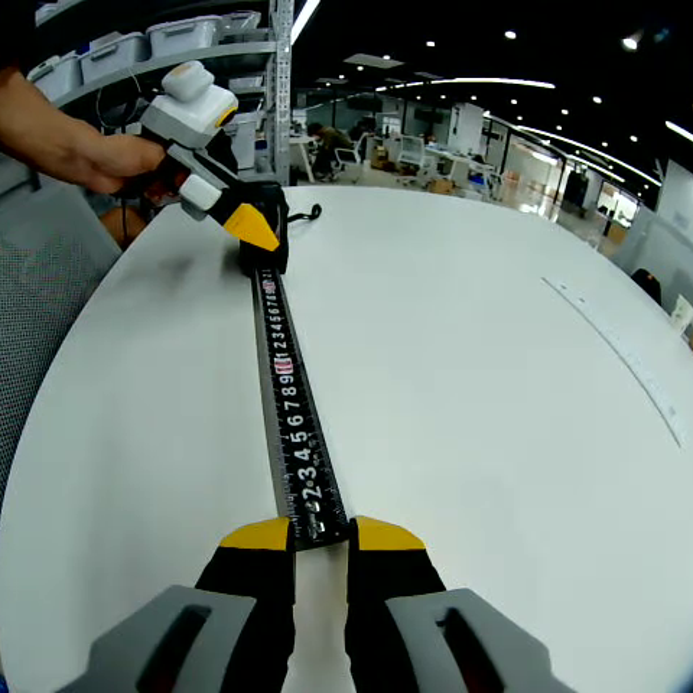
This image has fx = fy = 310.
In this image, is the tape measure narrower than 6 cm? yep
